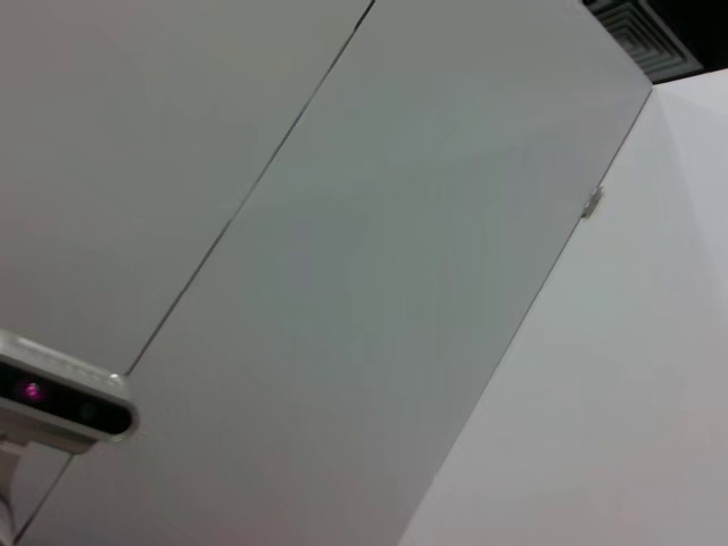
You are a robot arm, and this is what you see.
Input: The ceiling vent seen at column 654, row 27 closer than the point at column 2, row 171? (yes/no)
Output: no
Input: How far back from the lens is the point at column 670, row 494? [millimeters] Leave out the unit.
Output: 638
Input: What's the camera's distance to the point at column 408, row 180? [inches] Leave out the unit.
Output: 32.1
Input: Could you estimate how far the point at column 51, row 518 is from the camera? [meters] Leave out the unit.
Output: 0.662
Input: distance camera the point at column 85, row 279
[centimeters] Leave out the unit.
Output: 66.5
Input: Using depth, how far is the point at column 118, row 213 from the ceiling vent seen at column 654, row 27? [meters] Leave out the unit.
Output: 2.864
